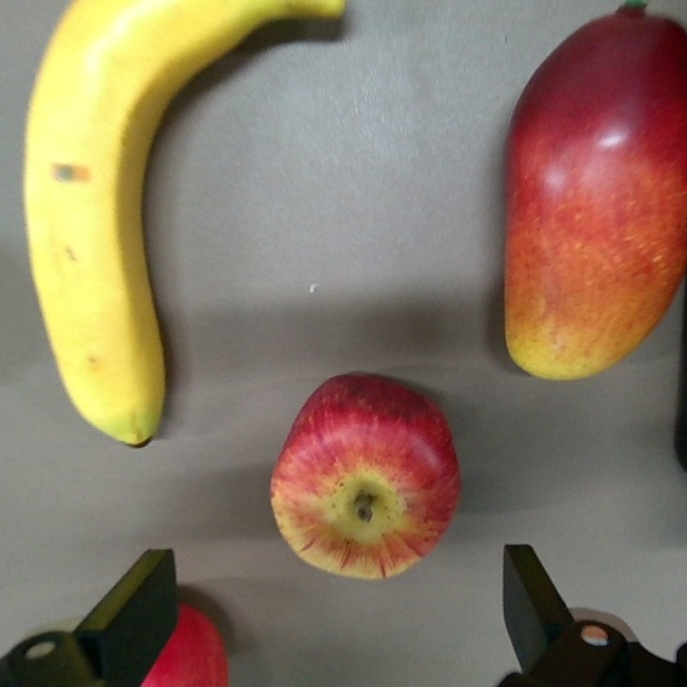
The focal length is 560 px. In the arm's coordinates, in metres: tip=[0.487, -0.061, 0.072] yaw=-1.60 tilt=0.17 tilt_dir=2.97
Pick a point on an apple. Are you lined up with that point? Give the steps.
Apple: pixel (365, 478)
Going straight down, the gripper lands at: (348, 520)
Offset right in the image ≈ 0.007 m
Offset up in the image ≈ 0.014 m
Image right, in the arm's axes = (cos(yaw), sin(yaw)) = (cos(-1.60), sin(-1.60)) = (-0.029, -1.000)
Image up, in the arm's axes = (-sin(yaw), cos(yaw)) = (1.000, -0.029)
Move = offset right × image right + offset up × image up = 0.007 × (-0.029, -1.000) + 0.014 × (1.000, -0.029) = (0.014, -0.007) m
Target = tip + move = (0.487, -0.061) + (0.014, -0.007) = (0.501, -0.068) m
Distance to move = √(0.014² + (-0.007)²) = 0.016 m
Lined up (within 0.02 m)? 0.016 < 0.02, so yes
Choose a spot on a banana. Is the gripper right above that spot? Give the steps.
Banana: pixel (120, 56)
Going straight down, the gripper lands at: (348, 520)
Offset right in the image ≈ -0.070 m
Offset up in the image ≈ 0.149 m
Image right, in the arm's axes = (cos(yaw), sin(yaw)) = (cos(-1.60), sin(-1.60)) = (-0.029, -1.000)
Image up, in the arm's axes = (-sin(yaw), cos(yaw)) = (1.000, -0.029)
Move = offset right × image right + offset up × image up = -0.070 × (-0.029, -1.000) + 0.149 × (1.000, -0.029) = (0.151, 0.066) m
Target = tip + move = (0.487, -0.061) + (0.151, 0.066) = (0.638, 0.005) m
Distance to move = √(0.151² + 0.066²) = 0.165 m
Lined up (within 0.02 m)? 0.165 ≥ 0.02, so no
